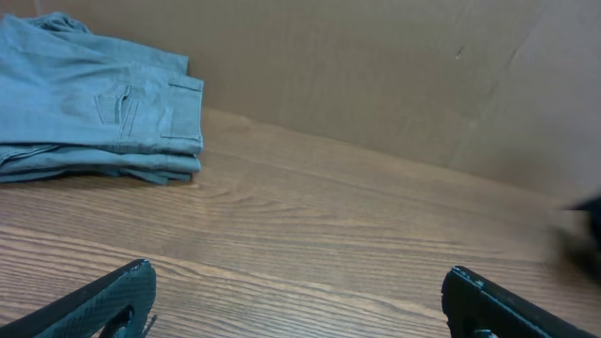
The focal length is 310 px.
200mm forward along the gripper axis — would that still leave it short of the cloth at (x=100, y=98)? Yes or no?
yes
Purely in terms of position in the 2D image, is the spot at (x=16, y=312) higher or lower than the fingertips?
lower
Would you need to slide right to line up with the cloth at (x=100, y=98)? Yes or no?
no
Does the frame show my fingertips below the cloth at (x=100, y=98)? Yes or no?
yes
